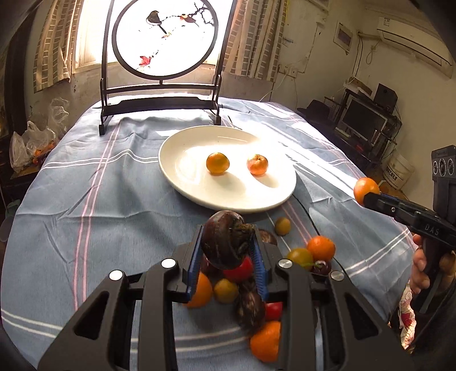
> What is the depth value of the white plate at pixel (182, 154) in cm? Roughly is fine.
33 cm
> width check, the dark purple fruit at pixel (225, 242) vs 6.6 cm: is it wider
nope
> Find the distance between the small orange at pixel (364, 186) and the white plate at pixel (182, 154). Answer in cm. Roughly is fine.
31 cm
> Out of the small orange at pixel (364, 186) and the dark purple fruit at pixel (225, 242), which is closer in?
the dark purple fruit
